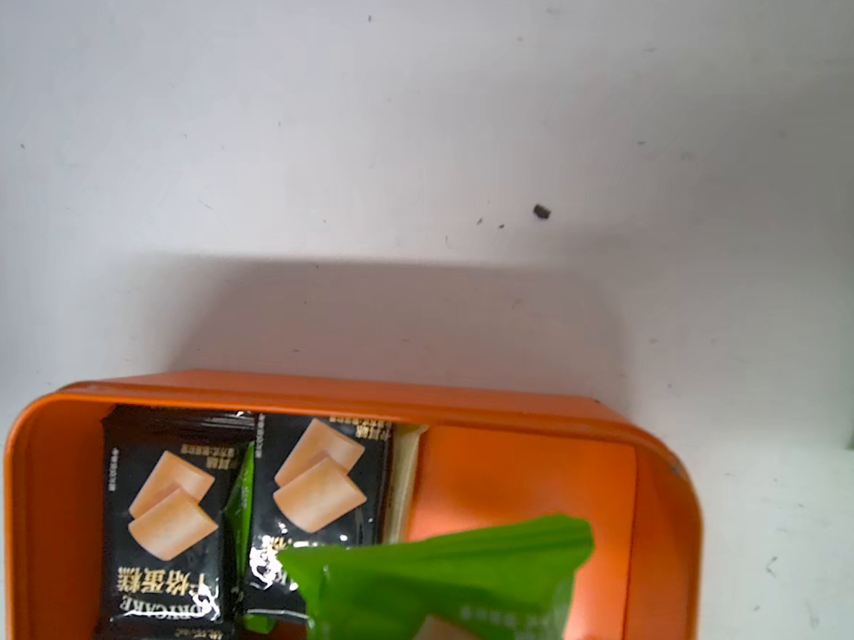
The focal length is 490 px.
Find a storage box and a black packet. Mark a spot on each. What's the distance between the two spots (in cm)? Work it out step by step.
Storage box: at (520, 455), depth ~ 17.0 cm
Black packet: at (164, 599), depth ~ 15.8 cm
Gap across the image ~ 12.6 cm
Depth gap = 17.0 - 15.8 = 1.2 cm
Distance = sqrt(gap across the image**2 + depth gap**2) = sqrt(12.6**2 + 1.2**2) = 12.7 cm
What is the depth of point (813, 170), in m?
0.153
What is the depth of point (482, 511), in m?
0.173
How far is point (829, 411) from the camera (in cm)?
15.8
